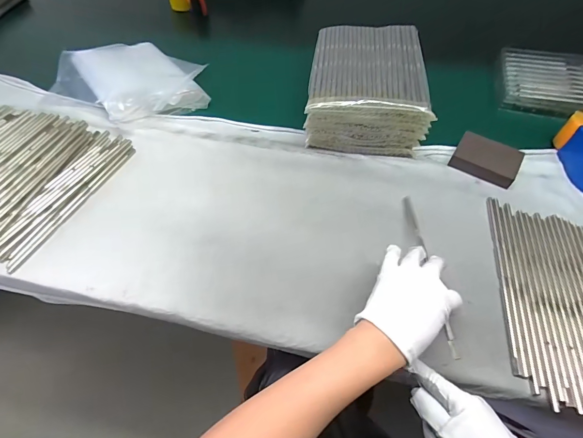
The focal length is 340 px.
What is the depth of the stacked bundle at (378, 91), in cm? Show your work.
Endpoints: (305, 118), (436, 118)
Actual size ≈ 23.2 cm
Size in the image = 436 − 305 = 131 px
Depth = focal length × actual size / size in the image = 340 × 23.2 / 131 = 60.2 cm
